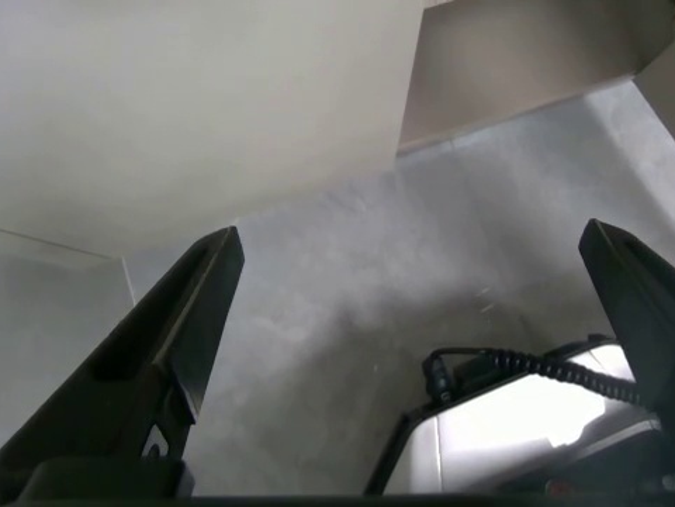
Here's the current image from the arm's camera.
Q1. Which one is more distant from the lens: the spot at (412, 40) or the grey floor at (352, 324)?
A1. The grey floor at (352, 324)

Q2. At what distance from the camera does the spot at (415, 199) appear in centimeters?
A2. Approximately 72.5 cm

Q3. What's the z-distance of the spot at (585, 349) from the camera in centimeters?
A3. Approximately 45.4 cm

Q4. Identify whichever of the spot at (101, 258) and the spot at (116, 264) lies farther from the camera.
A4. The spot at (116, 264)

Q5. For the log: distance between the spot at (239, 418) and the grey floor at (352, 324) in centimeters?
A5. Approximately 21.5 cm

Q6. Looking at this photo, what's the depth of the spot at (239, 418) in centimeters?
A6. Approximately 69.1 cm

